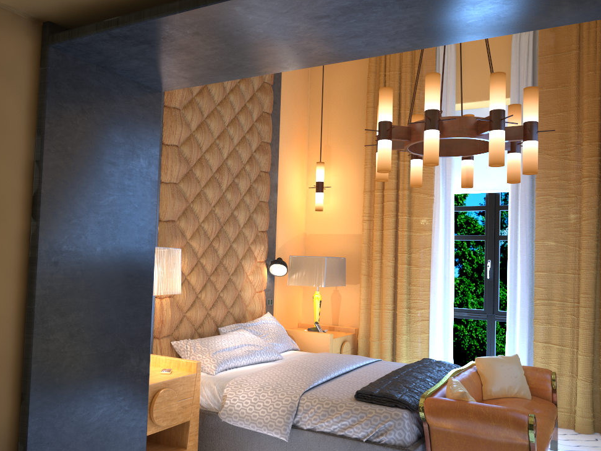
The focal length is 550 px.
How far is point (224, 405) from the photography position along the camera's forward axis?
354 cm

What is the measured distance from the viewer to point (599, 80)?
474cm

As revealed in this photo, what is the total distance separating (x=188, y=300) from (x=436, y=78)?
2.50m

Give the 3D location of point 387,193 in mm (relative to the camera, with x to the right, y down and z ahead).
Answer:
(887, -319, 5569)

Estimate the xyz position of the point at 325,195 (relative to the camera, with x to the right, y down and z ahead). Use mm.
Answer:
(281, -333, 6165)

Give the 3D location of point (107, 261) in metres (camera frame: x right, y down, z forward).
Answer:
(-0.77, 0.14, 2.20)

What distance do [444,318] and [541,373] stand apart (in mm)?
1287

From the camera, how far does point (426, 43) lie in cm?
185

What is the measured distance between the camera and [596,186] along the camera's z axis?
4.68 m

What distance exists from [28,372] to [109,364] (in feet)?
1.16

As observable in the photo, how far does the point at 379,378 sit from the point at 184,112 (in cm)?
251

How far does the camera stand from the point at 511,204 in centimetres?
511

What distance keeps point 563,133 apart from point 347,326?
2.84 meters

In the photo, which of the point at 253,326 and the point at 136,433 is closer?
the point at 136,433

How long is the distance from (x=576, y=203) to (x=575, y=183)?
18 cm

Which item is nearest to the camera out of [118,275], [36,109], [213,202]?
[36,109]

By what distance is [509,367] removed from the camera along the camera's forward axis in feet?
13.5

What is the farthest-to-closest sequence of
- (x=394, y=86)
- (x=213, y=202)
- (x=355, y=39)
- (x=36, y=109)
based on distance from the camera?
(x=394, y=86) > (x=213, y=202) > (x=36, y=109) > (x=355, y=39)

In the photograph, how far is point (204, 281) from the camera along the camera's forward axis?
4.53 metres

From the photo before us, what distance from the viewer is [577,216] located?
4798 mm

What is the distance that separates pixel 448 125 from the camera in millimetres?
3330

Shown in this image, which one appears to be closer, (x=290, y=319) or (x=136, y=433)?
(x=136, y=433)

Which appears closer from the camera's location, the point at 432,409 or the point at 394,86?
the point at 432,409
